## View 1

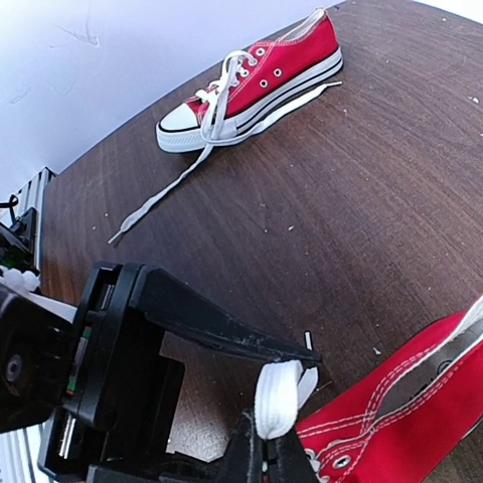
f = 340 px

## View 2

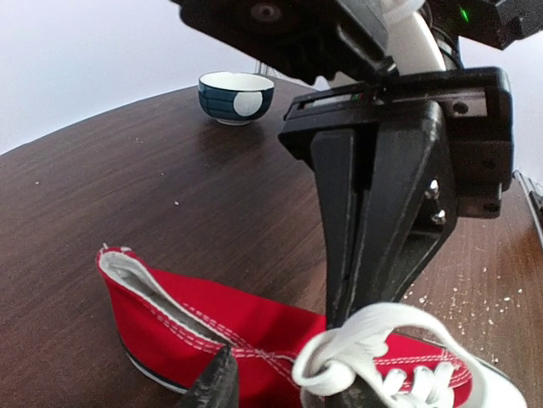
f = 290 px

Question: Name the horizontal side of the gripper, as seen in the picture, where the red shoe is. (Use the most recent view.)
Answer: Left

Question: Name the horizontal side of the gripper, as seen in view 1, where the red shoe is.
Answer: Right

